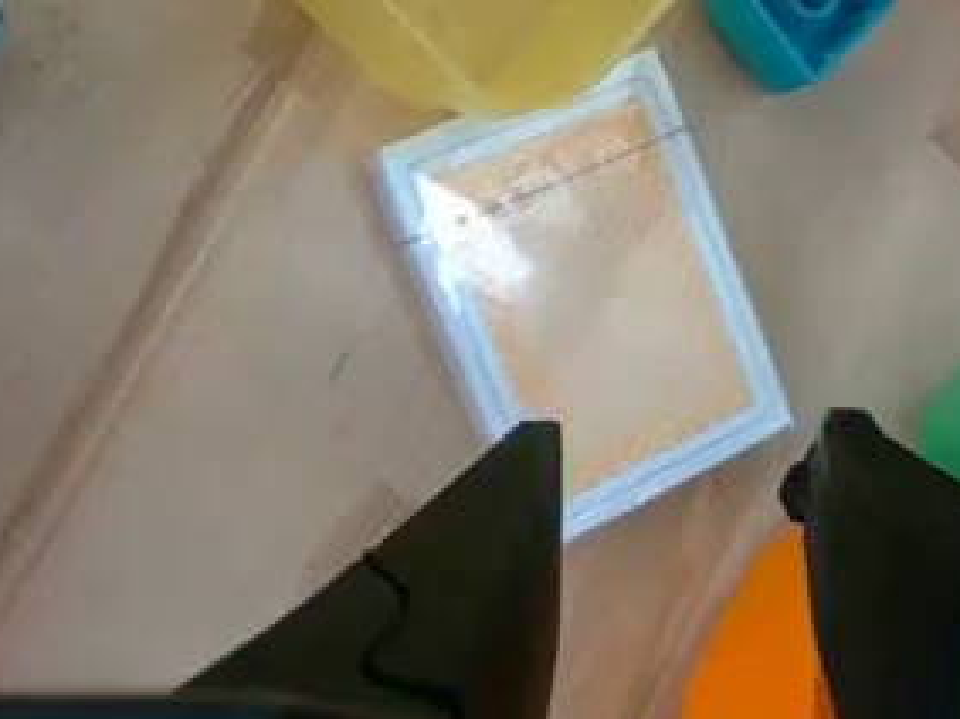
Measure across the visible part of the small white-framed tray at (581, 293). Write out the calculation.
True size ≈ 6.7 cm
Edges: (445, 357), (730, 248)
Apparent size = sqrt((730 - 445)^2 + (357 - 248)^2) = 305 px
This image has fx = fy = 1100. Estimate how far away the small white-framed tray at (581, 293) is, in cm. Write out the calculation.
Depth = focal length * true size / apparent size = 1100 * 6.7 / 305 = 24.2 cm
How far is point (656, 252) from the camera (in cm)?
23.6
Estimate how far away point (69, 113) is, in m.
0.21
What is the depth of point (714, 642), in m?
0.26
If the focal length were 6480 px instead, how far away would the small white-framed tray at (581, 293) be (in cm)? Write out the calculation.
Depth = focal length * true size / apparent size = 6480 * 6.7 / 305 = 142.3 cm
